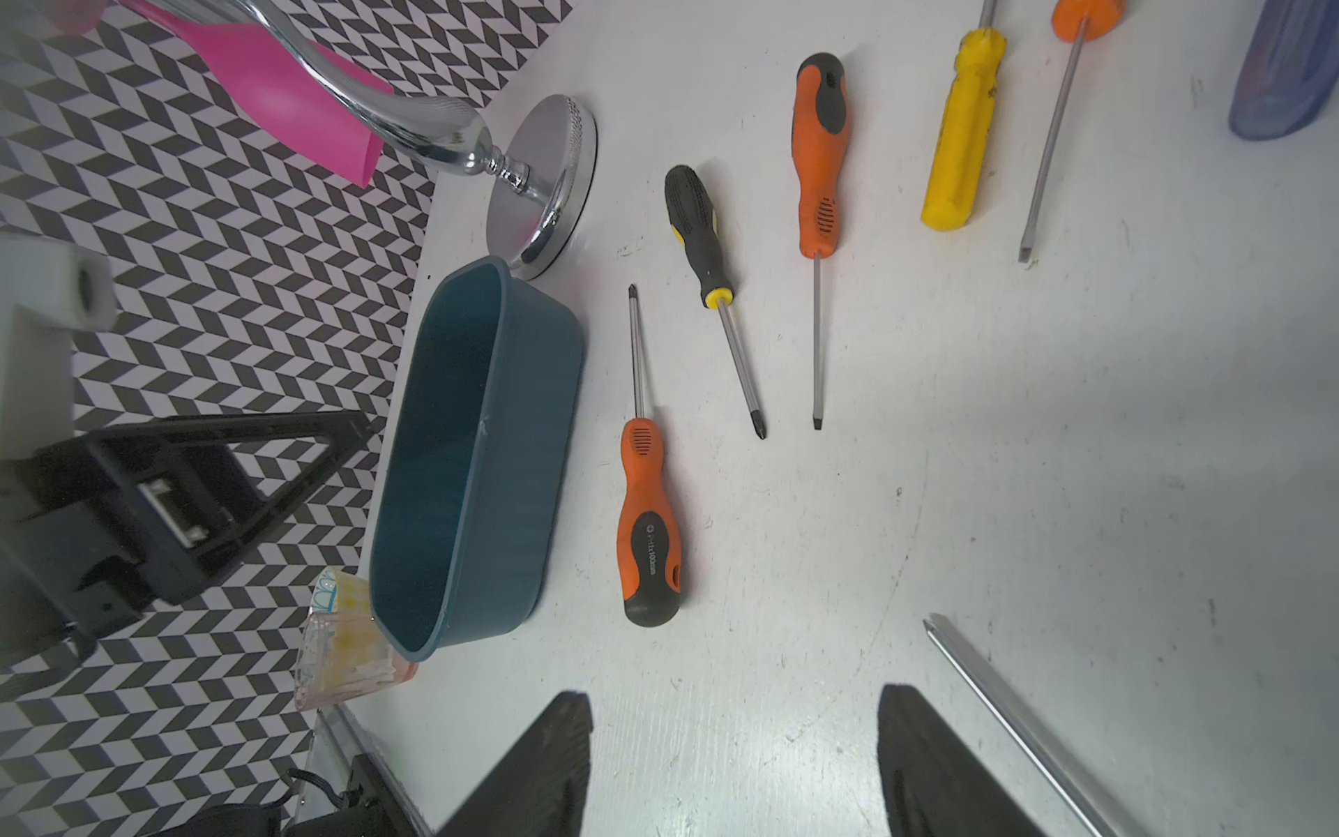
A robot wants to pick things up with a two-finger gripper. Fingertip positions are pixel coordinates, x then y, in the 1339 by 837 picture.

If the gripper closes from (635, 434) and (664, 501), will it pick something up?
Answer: No

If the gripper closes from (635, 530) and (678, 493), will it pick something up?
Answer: Yes

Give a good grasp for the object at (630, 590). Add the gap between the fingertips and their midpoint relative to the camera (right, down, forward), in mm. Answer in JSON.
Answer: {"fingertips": [[614, 461], [712, 552]], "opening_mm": 87, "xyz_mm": [-22, 32, 244]}

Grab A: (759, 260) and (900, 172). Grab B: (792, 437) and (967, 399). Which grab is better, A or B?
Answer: A

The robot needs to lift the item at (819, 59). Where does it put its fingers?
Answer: [[787, 253], [863, 237]]

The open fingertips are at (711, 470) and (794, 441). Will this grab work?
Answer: No

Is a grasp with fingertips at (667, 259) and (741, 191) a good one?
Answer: Yes

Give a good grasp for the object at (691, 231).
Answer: [[693, 316], [750, 278]]

